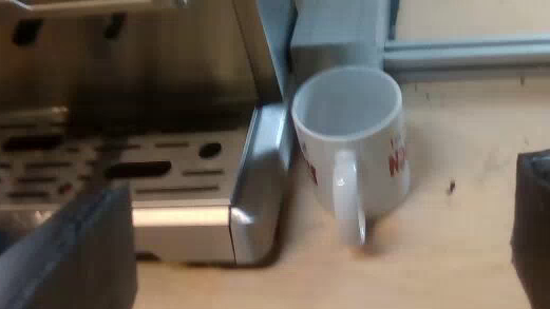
Q: Could you tell me the width of the handle at x=349, y=214, in centimetres? Digits only.
A: 1.8
Q: Can you estimate how wide the white mug actually is, in centimetres? Digits only.
A: 7.3
Q: Estimate the actual length of the white mug. Use centimetres. Digits only.
A: 11.8
